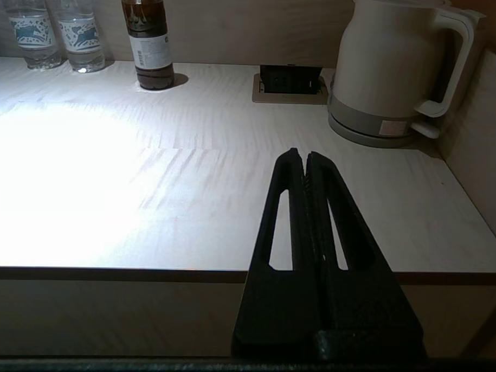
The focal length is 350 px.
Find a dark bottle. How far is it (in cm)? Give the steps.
Pixel: (144, 7)
Endpoints: (130, 39), (167, 31)
Apparent size = √((167 - 130)² + (39 - 31)²) = 38 px
Real size ≈ 6.0 cm
Depth = focal length × real size / apparent size = 350 × 6.0 / 38 = 55.3 cm
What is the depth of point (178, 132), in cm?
51.2
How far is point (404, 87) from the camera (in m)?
0.45
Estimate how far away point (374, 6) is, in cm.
41.8
